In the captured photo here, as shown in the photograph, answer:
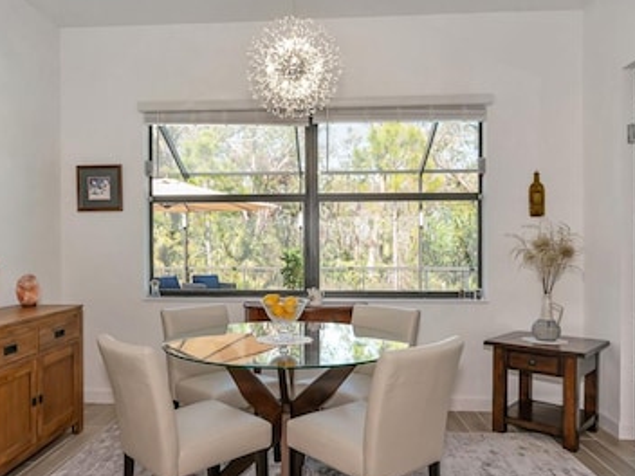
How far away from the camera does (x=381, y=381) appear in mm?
1891

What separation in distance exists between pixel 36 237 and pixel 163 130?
129 centimetres

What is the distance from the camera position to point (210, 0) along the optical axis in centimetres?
381

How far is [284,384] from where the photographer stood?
2396 millimetres

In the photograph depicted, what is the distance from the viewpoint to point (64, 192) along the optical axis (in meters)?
4.18

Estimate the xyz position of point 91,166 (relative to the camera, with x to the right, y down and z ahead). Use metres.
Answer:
(-1.84, -0.57, 4.20)

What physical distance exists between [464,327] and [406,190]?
3.82ft

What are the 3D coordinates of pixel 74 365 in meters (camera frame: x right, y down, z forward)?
(-1.62, 0.85, 3.40)

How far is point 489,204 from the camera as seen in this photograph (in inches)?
162

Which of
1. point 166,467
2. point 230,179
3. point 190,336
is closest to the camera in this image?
point 166,467

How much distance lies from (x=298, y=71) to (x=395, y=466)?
1936 mm

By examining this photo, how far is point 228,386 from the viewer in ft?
9.03

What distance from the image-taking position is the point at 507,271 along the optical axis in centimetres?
407

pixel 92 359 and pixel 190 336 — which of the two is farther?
pixel 92 359

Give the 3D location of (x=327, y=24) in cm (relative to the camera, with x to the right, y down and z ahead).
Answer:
(7, -163, 412)

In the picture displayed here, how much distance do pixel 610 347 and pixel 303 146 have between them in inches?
104

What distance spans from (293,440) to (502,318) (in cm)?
242

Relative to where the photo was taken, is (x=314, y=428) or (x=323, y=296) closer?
(x=314, y=428)

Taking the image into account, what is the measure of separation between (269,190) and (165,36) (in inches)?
57.3

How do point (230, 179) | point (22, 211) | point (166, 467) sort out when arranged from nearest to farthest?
point (166, 467)
point (22, 211)
point (230, 179)

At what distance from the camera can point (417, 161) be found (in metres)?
4.26

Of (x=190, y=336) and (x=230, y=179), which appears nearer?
(x=190, y=336)

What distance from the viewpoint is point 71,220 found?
419 centimetres
